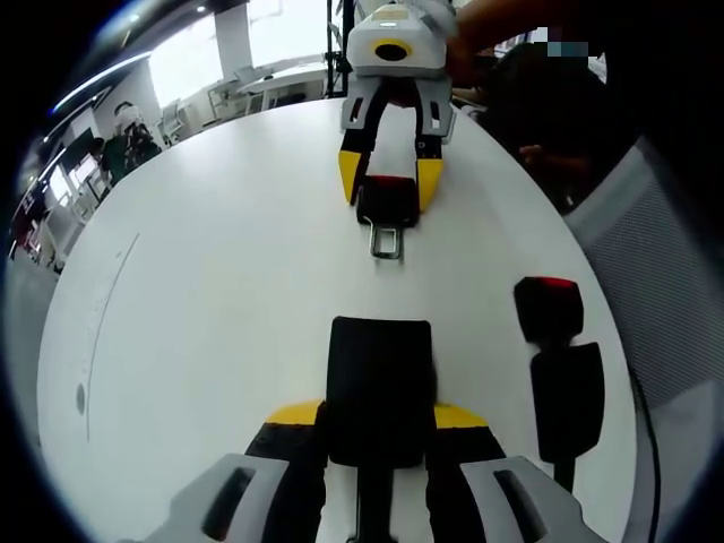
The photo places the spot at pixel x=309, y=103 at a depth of four hundred fifty-three millimetres.
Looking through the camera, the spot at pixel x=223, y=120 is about two thousand eight hundred eleven millimetres away.
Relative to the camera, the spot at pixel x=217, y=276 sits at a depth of one hundred seventy-six millimetres.
